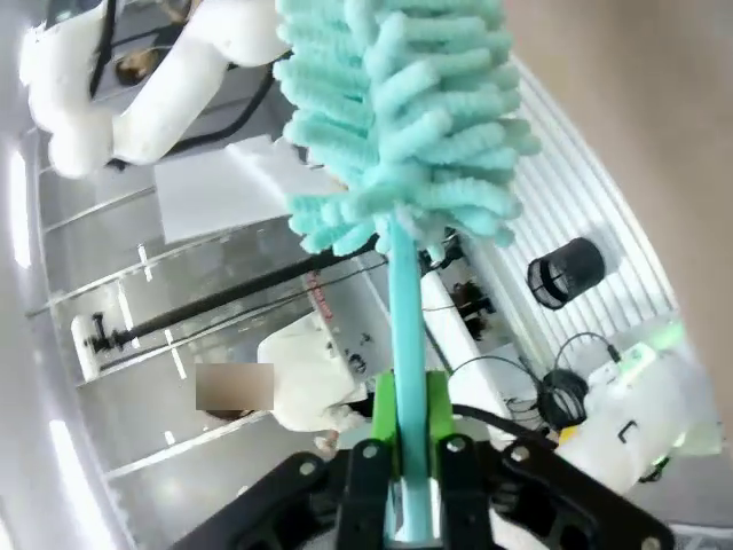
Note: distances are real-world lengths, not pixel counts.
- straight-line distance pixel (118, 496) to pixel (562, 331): 8.4 ft
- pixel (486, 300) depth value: 2.7 ft
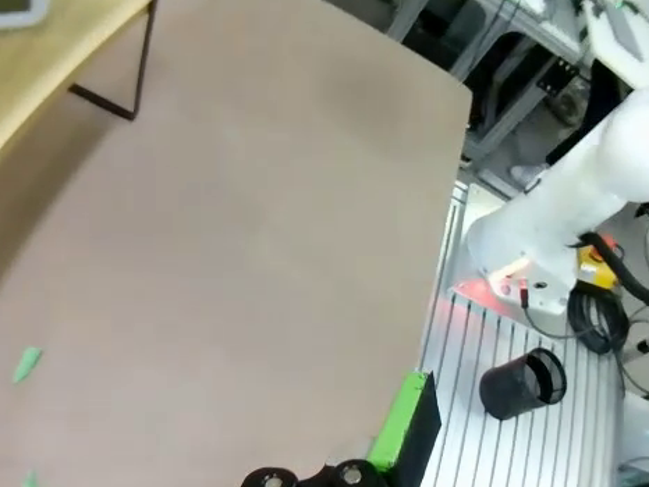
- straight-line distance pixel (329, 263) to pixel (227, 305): 0.4 ft
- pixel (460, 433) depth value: 2.0 ft
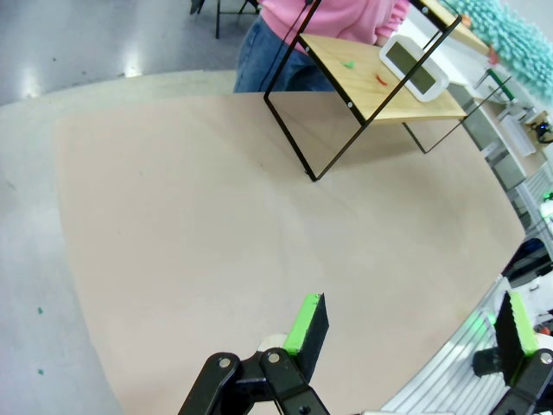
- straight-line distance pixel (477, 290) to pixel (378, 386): 1.5 ft
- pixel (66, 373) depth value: 2.7 ft
